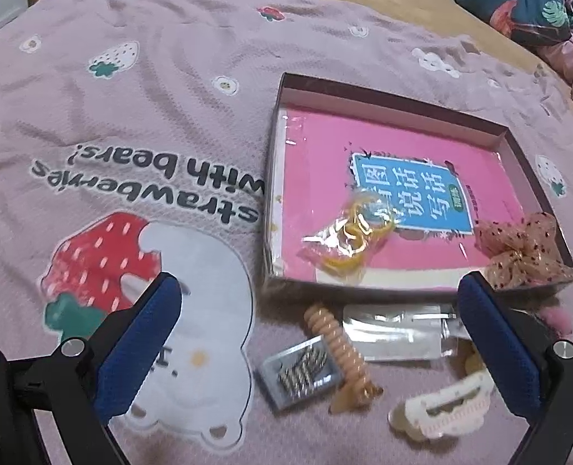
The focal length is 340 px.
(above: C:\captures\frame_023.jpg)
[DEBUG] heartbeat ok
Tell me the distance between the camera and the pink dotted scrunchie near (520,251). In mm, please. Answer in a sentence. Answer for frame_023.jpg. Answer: Seen from the camera, the pink dotted scrunchie near (520,251) lies at a depth of 276 millimeters.
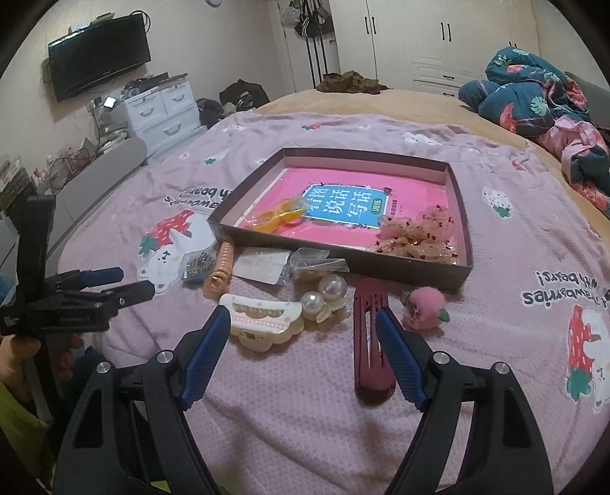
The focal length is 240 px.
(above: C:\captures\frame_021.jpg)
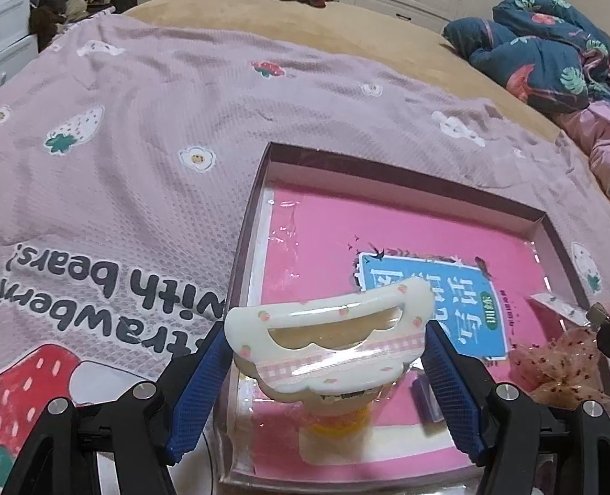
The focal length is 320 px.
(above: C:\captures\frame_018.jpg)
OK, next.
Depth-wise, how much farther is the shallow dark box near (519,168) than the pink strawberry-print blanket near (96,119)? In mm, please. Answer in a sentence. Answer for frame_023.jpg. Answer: The distance from the camera to the shallow dark box near (519,168) exceeds that to the pink strawberry-print blanket near (96,119) by 67 millimeters.
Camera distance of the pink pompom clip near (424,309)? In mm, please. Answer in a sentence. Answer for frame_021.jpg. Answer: From the lens, the pink pompom clip near (424,309) is about 164 millimeters away.
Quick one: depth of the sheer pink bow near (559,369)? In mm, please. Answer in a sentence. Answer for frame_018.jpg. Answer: The sheer pink bow near (559,369) appears at a camera distance of 175 millimeters.
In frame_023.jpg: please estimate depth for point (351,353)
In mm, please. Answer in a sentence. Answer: The distance from the camera to point (351,353) is 203 millimeters.
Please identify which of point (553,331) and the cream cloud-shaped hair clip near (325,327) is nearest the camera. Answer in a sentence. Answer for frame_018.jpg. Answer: For point (553,331) versus the cream cloud-shaped hair clip near (325,327), closer to the camera is the cream cloud-shaped hair clip near (325,327).
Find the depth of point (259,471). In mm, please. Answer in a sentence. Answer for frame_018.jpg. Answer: Looking through the camera, point (259,471) is about 135 millimeters away.
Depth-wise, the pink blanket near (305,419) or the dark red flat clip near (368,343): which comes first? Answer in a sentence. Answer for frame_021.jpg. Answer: The pink blanket near (305,419) and the dark red flat clip near (368,343) differ in depth, and the closer of them is the pink blanket.
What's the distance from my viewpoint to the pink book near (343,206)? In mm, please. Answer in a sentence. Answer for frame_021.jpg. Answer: The range from the camera to the pink book near (343,206) is 316 millimeters.
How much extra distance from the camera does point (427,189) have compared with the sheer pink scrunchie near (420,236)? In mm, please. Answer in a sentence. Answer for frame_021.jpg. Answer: The depth of point (427,189) exceeds that of the sheer pink scrunchie near (420,236) by 96 millimeters.
